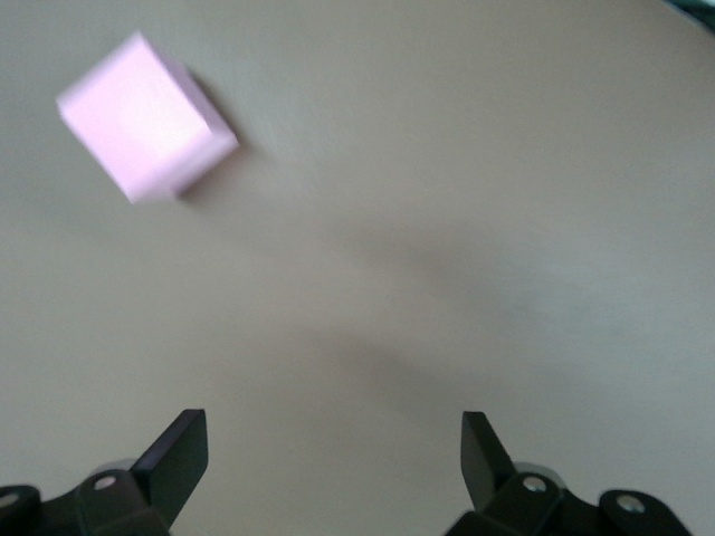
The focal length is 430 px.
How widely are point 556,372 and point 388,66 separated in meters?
0.256

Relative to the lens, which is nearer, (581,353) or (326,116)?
(326,116)

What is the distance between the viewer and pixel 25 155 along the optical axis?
0.299 meters

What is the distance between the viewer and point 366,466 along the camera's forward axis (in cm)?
34.6

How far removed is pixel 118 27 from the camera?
0.284 meters

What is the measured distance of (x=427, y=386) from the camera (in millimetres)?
332

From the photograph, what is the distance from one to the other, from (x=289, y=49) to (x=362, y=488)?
334 mm

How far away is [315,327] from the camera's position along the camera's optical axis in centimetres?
32.4

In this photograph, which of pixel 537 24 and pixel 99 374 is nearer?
pixel 537 24

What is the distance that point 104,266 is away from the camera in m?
0.314

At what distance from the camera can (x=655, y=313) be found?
1.061ft

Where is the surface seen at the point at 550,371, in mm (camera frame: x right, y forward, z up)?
(145, 331, -76)

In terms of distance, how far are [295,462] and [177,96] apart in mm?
277

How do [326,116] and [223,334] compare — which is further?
[223,334]

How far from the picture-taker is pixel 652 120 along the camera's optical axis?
29.8 cm

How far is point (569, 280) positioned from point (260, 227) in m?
0.229

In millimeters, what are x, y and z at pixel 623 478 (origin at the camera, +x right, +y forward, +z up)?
(215, 350, -168)
